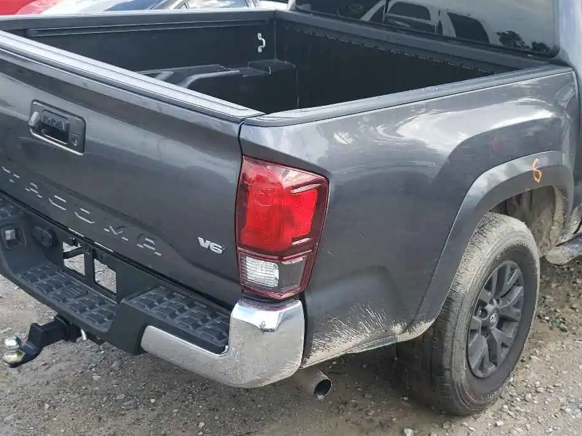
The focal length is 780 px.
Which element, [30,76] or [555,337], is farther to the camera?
[555,337]

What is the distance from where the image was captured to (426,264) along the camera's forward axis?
9.06 ft

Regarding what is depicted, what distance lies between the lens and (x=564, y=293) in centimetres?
466

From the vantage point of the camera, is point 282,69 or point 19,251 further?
point 282,69

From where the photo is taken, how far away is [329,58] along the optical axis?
14.7 ft

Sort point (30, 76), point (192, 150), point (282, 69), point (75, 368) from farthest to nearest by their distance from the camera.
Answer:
point (282, 69) > point (75, 368) > point (30, 76) > point (192, 150)

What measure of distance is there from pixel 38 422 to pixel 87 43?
1.85m

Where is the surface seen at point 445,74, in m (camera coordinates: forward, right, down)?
(3.90, 0.78, -0.73)

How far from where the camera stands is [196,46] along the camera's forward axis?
4450mm

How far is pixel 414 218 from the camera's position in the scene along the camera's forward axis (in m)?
2.66

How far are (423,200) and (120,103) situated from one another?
3.49 feet

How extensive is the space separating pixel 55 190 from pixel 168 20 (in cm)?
159

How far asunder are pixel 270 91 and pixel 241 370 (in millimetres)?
2399

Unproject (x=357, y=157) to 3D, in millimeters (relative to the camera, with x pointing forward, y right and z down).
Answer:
(2430, 208, -189)

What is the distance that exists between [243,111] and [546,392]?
86.1 inches

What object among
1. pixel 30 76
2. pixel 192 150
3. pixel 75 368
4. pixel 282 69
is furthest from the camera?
pixel 282 69

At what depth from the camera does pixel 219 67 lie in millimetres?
4492

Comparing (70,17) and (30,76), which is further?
(70,17)

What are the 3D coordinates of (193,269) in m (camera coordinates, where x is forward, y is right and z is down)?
(2.57, -0.32, 0.17)

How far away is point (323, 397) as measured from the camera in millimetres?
3581

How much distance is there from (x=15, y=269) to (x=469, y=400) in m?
1.94

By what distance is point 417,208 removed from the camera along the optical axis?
266 cm

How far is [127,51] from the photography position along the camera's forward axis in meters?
4.11
